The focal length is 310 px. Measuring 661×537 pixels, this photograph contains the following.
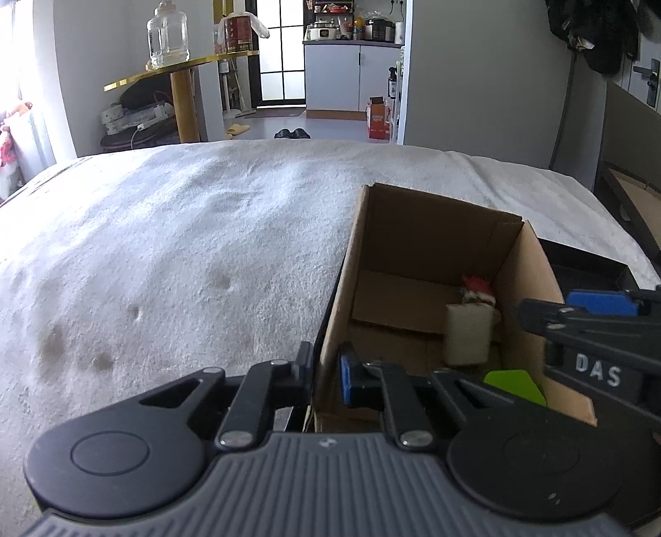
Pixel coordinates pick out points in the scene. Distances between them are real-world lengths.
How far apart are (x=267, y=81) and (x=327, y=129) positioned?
47.46 inches

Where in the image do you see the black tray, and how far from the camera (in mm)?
(586, 264), 296 mm

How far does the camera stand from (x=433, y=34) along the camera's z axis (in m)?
1.046

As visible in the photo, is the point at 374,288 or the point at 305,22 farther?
the point at 305,22

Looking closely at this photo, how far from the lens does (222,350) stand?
0.236 metres

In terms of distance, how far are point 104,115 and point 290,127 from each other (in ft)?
4.990

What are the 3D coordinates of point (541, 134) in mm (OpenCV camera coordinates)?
(1180, -757, 1235)

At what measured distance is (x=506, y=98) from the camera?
3.829ft

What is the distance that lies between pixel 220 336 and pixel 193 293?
6.8 cm

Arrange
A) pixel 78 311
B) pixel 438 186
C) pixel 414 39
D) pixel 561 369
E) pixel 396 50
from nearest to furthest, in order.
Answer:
pixel 561 369 → pixel 78 311 → pixel 438 186 → pixel 414 39 → pixel 396 50

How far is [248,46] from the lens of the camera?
0.804 metres

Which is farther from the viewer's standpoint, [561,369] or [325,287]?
[325,287]

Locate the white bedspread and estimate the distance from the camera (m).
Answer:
(186, 247), 0.348 m

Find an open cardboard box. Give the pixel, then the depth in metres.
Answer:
[413, 231], 0.255 metres

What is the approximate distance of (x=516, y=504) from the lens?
34 mm

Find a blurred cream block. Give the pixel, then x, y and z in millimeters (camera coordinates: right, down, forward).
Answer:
[469, 335], at (110, 47, 213)

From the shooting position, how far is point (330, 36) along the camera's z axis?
199.8cm

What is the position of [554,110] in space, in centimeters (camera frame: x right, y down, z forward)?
(122.9, -87.0, 111.7)

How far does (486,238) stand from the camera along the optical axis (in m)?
0.240

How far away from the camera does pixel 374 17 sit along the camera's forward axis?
202.9 cm

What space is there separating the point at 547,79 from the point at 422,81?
0.706 meters

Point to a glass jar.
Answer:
[167, 32]
